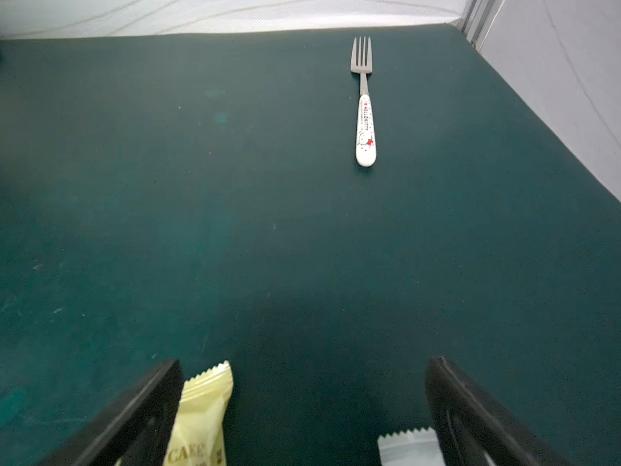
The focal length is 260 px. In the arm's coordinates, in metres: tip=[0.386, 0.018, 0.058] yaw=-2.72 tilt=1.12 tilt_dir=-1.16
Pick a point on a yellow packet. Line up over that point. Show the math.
Yellow packet: at (199, 419)
Going straight down, the gripper lands at: (299, 400)
Offset right in the picture ≈ -0.047 m
Offset up in the picture ≈ -0.009 m
Picture right, in the arm's axes = (cos(yaw), sin(yaw)) = (cos(-2.72), sin(-2.72)) = (-0.912, -0.409)
Picture up, in the arm's axes = (-sin(yaw), cos(yaw)) = (0.409, -0.912)
Move = offset right · picture right + offset up · picture up = -0.047 · (-0.912, -0.409) + (-0.009) · (0.409, -0.912) = (0.039, 0.027) m
Target = tip + move = (0.386, 0.018) + (0.039, 0.027) = (0.425, 0.045) m
Distance to move = √(0.039² + 0.027²) = 0.047 m
Lined up before the move (within 0.02 m)? 0.047 ≥ 0.02, so no
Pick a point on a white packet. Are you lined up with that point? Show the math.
White packet: at (407, 447)
Going straight down, the gripper lands at: (299, 400)
Offset right in the picture ≈ 0.048 m
Offset up in the picture ≈ -0.017 m
Picture right, in the arm's axes = (cos(yaw), sin(yaw)) = (cos(-2.72), sin(-2.72)) = (-0.912, -0.409)
Picture up, in the arm's axes = (-sin(yaw), cos(yaw)) = (0.409, -0.912)
Move = offset right · picture right + offset up · picture up = 0.048 · (-0.912, -0.409) + (-0.017) · (0.409, -0.912) = (-0.051, -0.004) m
Target = tip + move = (0.386, 0.018) + (-0.051, -0.004) = (0.335, 0.014) m
Distance to move = √((-0.051)² + (-0.004)²) = 0.051 m
Lined up (within 0.02 m)? 0.051 ≥ 0.02, so no
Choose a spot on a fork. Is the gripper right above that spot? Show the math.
Fork: at (364, 108)
Going straight down, the gripper lands at: (299, 400)
Offset right in the picture ≈ 0.068 m
Offset up in the picture ≈ 0.232 m
Picture right, in the arm's axes = (cos(yaw), sin(yaw)) = (cos(-2.72), sin(-2.72)) = (-0.912, -0.409)
Picture up, in the arm's axes = (-sin(yaw), cos(yaw)) = (0.409, -0.912)
Move = offset right · picture right + offset up · picture up = 0.068 · (-0.912, -0.409) + 0.232 · (0.409, -0.912) = (0.033, -0.239) m
Target = tip + move = (0.386, 0.018) + (0.033, -0.239) = (0.419, -0.221) m
Distance to move = √(0.033² + (-0.239)²) = 0.241 m
Lined up (within 0.02 m)? 0.241 ≥ 0.02, so no
